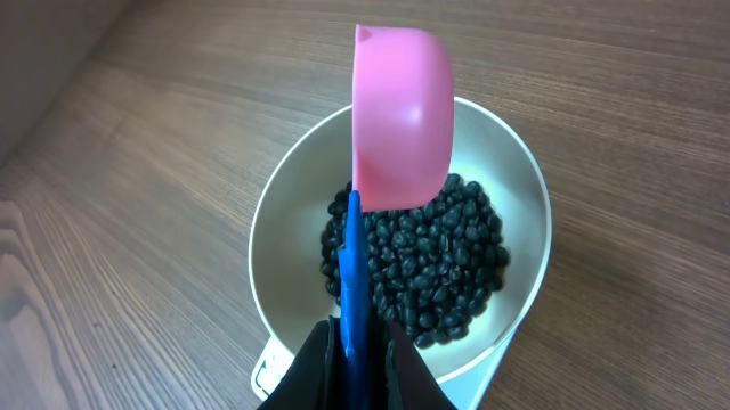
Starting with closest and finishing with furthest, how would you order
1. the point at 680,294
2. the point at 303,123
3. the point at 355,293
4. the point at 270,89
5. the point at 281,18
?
1. the point at 355,293
2. the point at 680,294
3. the point at 303,123
4. the point at 270,89
5. the point at 281,18

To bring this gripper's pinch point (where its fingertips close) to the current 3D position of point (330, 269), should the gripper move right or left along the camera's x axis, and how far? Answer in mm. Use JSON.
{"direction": "left", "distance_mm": 21}

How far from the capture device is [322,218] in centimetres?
27.2

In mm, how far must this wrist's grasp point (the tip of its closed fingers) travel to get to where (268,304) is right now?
131

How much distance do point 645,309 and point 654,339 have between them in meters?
0.018

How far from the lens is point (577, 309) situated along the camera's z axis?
0.772ft

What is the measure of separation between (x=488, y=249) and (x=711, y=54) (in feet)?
0.730

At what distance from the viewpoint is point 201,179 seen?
1.409 feet

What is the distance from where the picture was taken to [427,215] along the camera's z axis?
0.767 feet

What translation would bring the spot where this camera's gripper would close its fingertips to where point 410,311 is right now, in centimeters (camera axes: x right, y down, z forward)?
(2.9, 2.9, 12.6)

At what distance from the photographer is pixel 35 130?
664 millimetres

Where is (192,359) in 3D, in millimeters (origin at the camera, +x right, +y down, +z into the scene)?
(-156, 143, 339)

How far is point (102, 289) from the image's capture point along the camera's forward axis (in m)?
0.426

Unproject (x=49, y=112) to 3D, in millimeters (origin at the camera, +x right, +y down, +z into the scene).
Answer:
(-570, -169, 670)

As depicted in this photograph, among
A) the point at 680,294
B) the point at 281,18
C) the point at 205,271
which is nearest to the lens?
the point at 680,294

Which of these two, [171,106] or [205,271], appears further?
[171,106]

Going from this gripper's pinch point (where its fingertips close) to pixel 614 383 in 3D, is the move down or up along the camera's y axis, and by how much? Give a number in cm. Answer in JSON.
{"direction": "down", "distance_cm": 7.0}

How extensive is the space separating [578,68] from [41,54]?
83.8 cm

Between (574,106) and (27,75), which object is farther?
(27,75)

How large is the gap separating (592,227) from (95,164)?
62.2 centimetres

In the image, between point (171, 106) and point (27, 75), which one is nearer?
point (171, 106)

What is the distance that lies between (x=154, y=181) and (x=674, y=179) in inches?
20.38

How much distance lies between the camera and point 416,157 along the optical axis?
0.122 meters

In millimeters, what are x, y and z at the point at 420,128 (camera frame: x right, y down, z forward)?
(19, -24, 119)

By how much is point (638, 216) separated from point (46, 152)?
80.9cm

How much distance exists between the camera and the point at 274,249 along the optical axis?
0.781 feet

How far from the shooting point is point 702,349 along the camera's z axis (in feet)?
0.674
